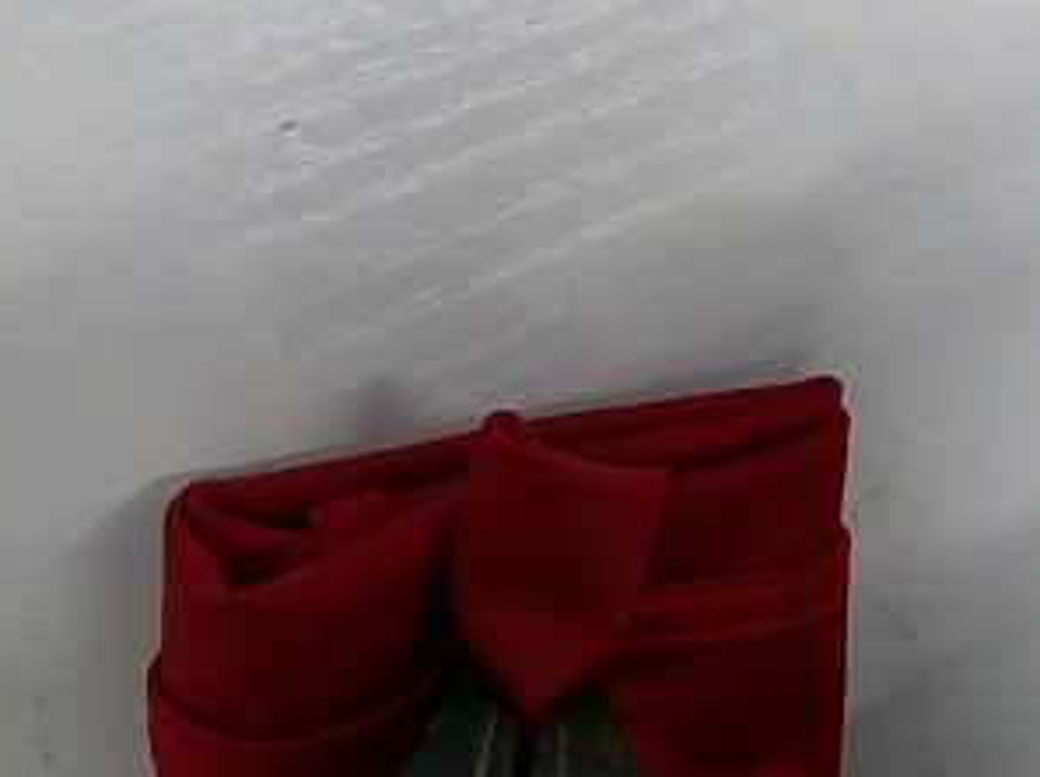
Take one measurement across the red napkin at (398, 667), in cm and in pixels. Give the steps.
Actual span: about 7.6 cm
Opposite edges: (149, 689), (843, 629)
Apparent span = sqrt((843 - 149)^2 + (689 - 629)^2) = 697 px
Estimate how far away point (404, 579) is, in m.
0.13
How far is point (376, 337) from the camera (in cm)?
13.6
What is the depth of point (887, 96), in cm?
15.1
